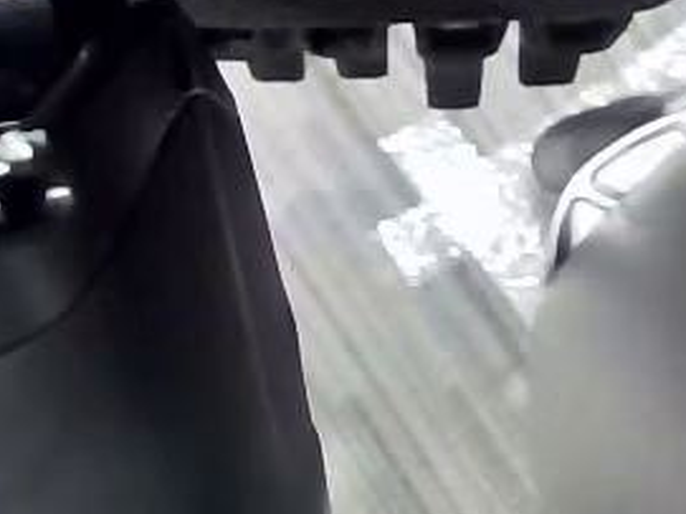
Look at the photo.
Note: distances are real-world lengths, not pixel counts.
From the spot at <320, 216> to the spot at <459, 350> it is 6 inches.
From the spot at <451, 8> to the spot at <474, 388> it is 24 inches.
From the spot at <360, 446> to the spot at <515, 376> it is 6 inches.
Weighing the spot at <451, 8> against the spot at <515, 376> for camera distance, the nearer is the spot at <451, 8>.
